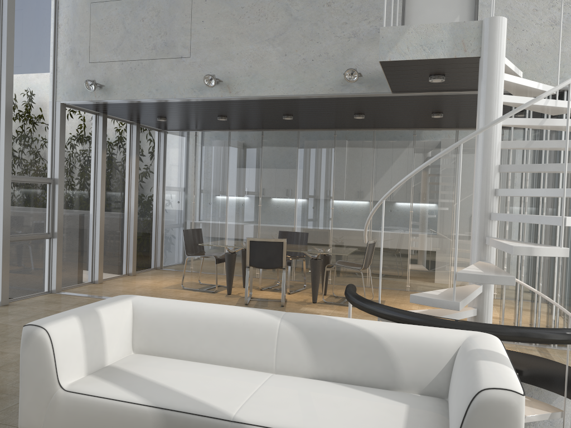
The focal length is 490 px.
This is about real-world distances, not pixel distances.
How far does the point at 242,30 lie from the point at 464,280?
4.24m

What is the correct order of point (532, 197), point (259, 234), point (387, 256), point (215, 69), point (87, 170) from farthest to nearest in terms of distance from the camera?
point (259, 234), point (387, 256), point (87, 170), point (215, 69), point (532, 197)

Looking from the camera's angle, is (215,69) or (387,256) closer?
(215,69)

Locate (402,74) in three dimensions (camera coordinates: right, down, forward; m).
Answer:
(1.14, -1.35, 4.79)

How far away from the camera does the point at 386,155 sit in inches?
327

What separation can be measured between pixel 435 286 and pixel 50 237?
19.5 ft

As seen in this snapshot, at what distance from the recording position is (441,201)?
807cm

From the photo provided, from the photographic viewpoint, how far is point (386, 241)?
834cm

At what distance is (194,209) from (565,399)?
264 inches

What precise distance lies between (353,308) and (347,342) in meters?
3.88

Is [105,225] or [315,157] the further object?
[315,157]

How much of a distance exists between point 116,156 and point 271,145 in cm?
267

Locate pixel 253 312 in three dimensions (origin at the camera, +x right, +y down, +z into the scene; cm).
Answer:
(-21, 64, 321)

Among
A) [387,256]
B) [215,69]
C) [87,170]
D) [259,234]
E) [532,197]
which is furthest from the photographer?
[259,234]

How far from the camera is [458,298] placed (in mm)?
3435

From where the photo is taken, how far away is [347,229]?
27.9 ft

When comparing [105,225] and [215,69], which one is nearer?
[215,69]

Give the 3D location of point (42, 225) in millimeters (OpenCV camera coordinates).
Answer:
(-3360, 166, 6843)

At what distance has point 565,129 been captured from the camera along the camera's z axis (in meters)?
4.24

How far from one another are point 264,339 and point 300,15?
4.20 metres

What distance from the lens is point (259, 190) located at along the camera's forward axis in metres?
8.96

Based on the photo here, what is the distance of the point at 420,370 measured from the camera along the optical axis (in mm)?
2795

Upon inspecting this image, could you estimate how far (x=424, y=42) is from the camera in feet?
14.0
